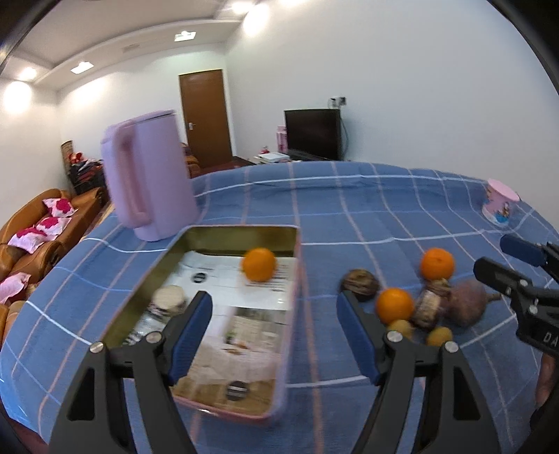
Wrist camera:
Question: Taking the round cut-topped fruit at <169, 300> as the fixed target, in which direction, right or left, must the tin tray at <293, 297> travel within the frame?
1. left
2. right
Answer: 1.

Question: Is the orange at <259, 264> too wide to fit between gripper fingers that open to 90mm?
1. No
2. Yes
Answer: 1.

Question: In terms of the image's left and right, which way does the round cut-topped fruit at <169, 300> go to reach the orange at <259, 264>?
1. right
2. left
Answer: 1.

